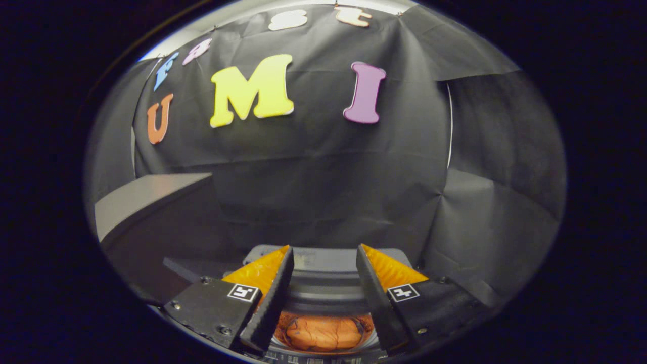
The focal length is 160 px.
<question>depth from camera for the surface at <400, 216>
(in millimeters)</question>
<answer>613 millimeters</answer>
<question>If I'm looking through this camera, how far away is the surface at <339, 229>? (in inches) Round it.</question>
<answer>26 inches</answer>
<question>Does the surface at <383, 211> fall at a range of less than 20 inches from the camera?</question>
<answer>no</answer>
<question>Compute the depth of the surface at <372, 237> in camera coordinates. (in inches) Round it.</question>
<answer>26 inches</answer>
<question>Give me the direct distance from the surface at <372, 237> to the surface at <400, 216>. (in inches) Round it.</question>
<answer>6 inches</answer>
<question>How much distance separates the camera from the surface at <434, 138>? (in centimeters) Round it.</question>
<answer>50 centimeters</answer>
